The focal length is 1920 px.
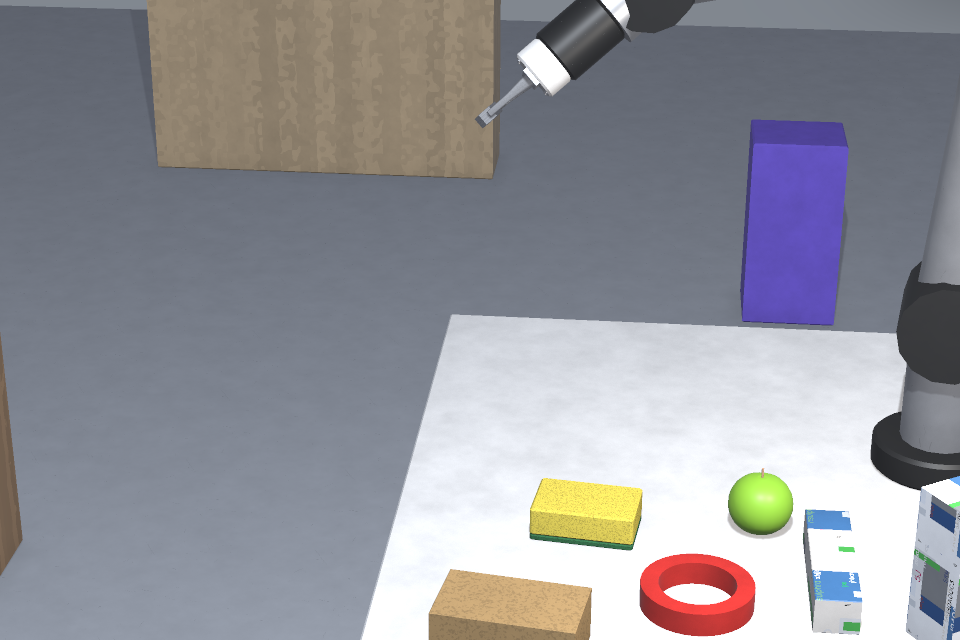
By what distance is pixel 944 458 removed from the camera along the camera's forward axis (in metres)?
2.062

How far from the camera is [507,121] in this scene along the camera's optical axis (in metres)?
5.474

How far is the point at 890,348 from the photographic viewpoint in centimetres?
240.1

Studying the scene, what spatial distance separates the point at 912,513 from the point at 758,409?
27.6cm

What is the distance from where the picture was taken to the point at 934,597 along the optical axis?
5.798 ft

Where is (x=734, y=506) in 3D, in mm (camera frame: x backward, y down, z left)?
(-1963, 191, -261)

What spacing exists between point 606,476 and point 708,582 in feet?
0.785

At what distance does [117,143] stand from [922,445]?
3588 millimetres

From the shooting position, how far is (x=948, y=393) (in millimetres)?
2042

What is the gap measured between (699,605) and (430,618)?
261 millimetres

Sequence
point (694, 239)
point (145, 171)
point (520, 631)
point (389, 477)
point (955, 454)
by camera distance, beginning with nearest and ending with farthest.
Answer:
1. point (520, 631)
2. point (955, 454)
3. point (389, 477)
4. point (694, 239)
5. point (145, 171)

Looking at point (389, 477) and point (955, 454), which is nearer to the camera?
point (955, 454)

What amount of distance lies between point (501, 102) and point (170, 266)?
2.515m

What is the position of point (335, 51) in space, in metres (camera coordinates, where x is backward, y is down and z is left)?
(-4.926, -0.690, 0.371)

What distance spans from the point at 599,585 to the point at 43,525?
5.710 ft

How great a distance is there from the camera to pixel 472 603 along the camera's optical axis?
176.1 centimetres

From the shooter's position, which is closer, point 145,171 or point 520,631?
point 520,631

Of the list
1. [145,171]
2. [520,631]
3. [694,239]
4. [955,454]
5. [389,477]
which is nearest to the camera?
[520,631]

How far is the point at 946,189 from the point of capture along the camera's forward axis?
1971mm

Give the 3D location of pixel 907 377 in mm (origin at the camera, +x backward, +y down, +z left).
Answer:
(-2079, 62, -464)

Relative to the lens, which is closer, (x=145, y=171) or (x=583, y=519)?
(x=583, y=519)

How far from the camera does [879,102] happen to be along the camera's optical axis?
564.8 centimetres

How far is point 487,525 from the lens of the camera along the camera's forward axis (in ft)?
6.553
